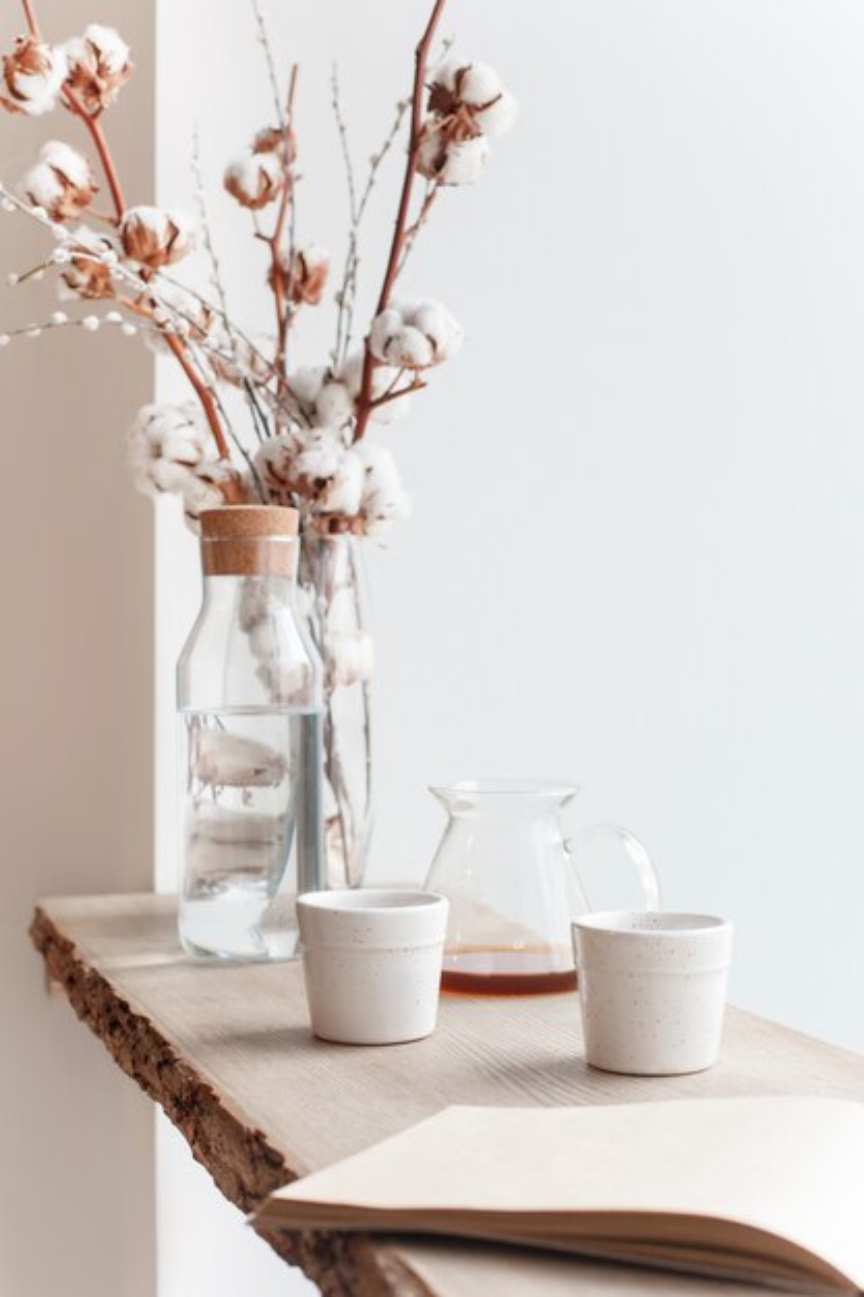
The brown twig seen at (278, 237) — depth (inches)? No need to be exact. Its depth is about 73 inches.
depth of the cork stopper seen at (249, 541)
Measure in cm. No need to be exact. Close to 161 centimeters.
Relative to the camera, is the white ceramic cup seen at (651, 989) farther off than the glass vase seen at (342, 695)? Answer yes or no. no
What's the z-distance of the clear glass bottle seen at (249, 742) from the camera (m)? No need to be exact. I'd estimate 1.61 meters.
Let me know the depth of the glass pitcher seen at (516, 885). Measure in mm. 1505 millimeters or so.
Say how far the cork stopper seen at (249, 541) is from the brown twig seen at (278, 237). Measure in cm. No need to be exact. Best guess: 32 centimeters.
